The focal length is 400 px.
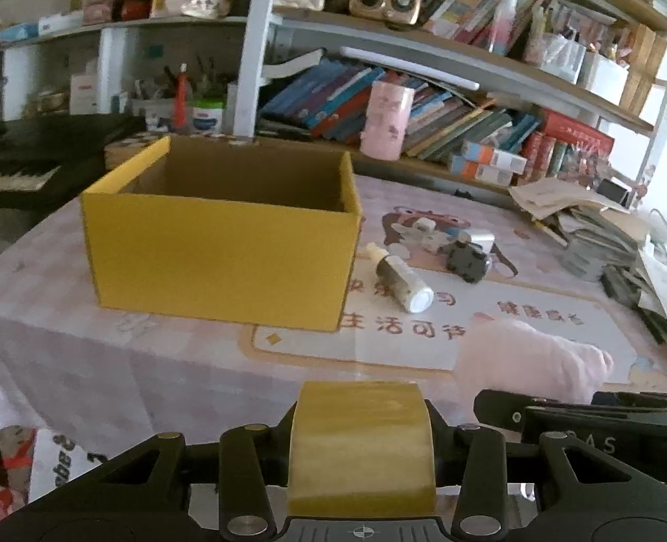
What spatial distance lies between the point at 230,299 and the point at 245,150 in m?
0.231

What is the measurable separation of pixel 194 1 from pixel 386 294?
697 millimetres

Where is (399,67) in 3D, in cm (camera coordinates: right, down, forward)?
(13.5, -44.8, 77.8)

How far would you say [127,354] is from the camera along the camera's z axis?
0.312 metres

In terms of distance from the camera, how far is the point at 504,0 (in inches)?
25.90

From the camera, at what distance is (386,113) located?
771 mm

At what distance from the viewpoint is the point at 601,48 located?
639mm

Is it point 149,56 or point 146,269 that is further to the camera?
point 149,56

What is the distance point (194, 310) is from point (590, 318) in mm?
514

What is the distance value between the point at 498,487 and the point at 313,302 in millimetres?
295

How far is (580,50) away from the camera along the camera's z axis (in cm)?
63.5

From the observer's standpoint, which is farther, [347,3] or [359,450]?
[347,3]

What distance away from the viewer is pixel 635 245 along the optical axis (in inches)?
24.77

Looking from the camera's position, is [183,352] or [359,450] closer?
[359,450]

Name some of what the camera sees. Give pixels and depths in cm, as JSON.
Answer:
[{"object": "open yellow box", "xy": [220, 261], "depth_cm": 33.2}, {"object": "pig", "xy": [529, 362], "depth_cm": 19.2}, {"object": "bookshelf", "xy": [417, 107], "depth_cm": 83.0}, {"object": "yellow tape roll", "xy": [362, 457], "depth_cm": 8.2}]

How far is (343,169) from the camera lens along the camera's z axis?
466 millimetres

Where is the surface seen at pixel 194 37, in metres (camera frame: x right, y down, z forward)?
(-0.396, -0.657, 0.922)

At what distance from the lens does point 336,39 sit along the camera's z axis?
2.918ft
